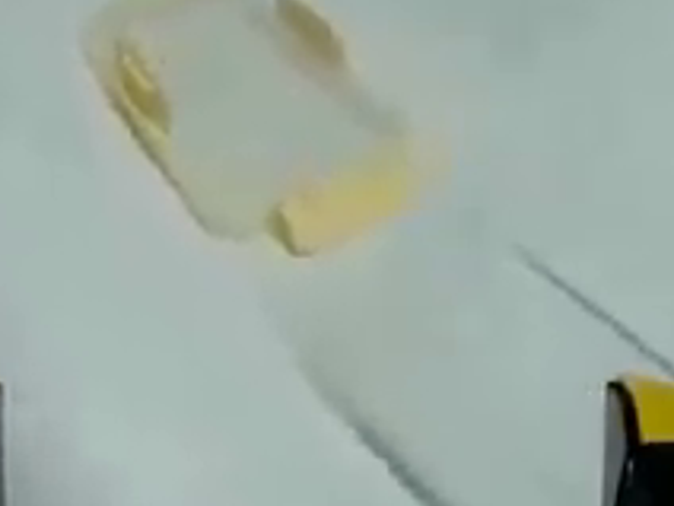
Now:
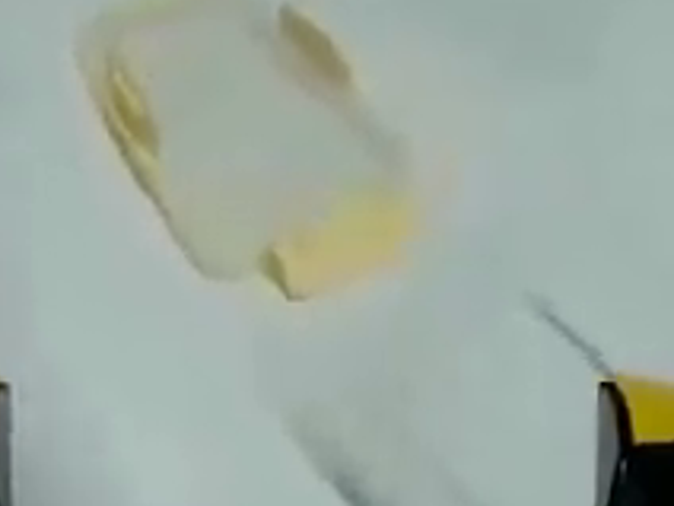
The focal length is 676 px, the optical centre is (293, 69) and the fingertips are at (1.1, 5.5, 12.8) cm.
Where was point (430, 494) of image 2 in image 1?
[438, 437]
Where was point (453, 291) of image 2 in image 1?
[450, 248]
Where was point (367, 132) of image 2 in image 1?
[363, 106]
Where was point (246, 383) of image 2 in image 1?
[258, 333]
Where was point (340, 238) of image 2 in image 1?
[342, 200]
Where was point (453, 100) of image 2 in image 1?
[443, 77]
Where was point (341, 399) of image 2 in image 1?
[348, 347]
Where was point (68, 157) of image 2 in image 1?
[74, 139]
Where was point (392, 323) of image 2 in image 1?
[394, 276]
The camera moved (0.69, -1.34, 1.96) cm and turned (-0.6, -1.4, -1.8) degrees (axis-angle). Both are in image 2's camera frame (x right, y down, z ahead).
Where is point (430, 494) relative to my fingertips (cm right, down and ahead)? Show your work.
Match in image 1: (438, 437)
Lens distortion: too large to triangulate
Depth by eye ≈ 18.2 cm
Right of the camera ≈ 4.4 cm
Down from the camera ≈ 13.6 cm
Offset = (right, down, depth) - fingertips = (4.4, 13.6, 18.2) - (1.1, 5.5, 12.8) = (3.3, 8.1, 5.4) cm
Would closing now pinch that exact spot? no
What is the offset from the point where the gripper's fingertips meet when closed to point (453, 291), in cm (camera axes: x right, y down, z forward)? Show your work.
Match in image 1: (450, 248)
Lens distortion: too large to triangulate
Depth by eye ≈ 24.8 cm
Right of the camera ≈ 6.2 cm
Down from the camera ≈ 8.6 cm
Offset = (right, down, depth) - fingertips = (6.2, 8.6, 24.8) - (1.1, 5.5, 12.8) = (5.1, 3.1, 12.0) cm
Would closing now pinch that exact spot? no
